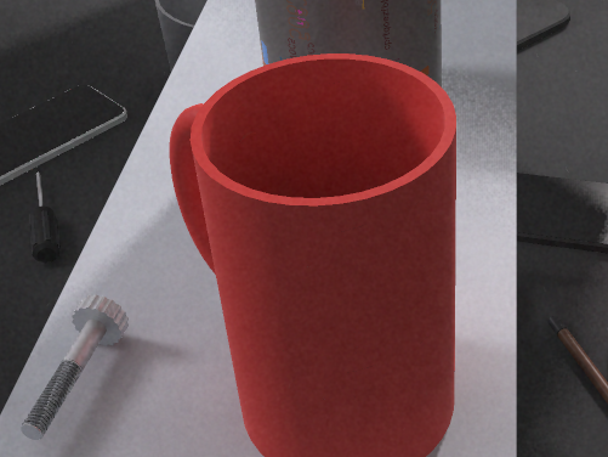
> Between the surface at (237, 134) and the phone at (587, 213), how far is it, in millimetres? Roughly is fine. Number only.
491
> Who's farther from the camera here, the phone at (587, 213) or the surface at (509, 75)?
phone at (587, 213)
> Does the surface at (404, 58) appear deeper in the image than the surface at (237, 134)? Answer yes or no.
yes
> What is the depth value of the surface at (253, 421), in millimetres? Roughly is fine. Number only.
320
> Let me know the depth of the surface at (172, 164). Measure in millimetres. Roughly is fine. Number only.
333
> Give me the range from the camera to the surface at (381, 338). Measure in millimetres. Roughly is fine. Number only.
277
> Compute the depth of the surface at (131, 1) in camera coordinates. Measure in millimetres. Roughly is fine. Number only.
1071
